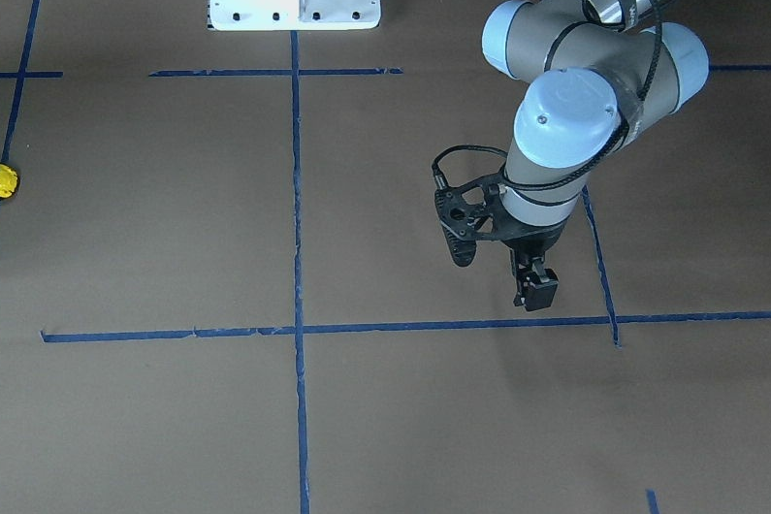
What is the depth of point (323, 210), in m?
0.902
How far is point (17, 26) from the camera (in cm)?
101.0
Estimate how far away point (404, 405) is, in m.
0.801
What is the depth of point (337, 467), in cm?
77.1
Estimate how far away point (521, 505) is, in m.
0.758
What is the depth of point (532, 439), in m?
0.790
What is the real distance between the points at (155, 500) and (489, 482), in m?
0.379
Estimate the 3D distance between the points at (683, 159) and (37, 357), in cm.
91.1
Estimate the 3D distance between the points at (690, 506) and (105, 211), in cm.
80.1
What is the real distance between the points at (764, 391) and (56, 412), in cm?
85.6
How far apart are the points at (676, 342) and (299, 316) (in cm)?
48.0
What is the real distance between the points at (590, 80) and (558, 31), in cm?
12.4
